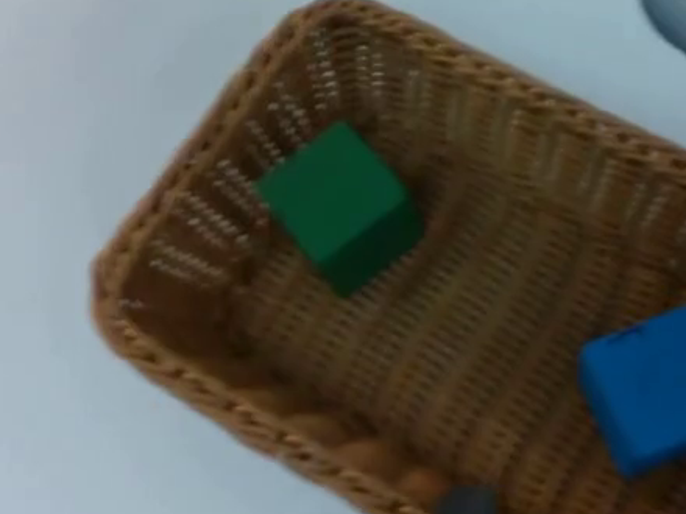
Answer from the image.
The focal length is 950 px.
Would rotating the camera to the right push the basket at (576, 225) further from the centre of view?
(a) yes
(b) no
b
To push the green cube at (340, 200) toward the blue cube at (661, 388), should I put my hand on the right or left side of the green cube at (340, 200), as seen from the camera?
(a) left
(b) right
a
